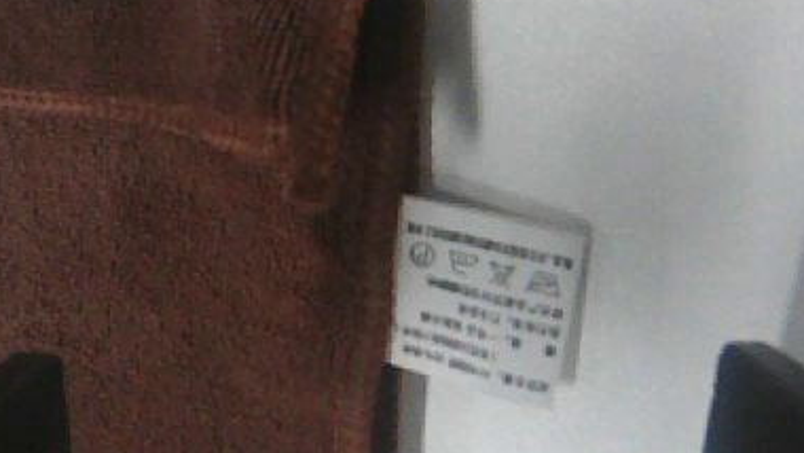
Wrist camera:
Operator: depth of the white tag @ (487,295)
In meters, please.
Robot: Approximately 0.14 m.
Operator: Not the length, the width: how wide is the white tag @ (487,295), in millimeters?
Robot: Something like 25 mm.
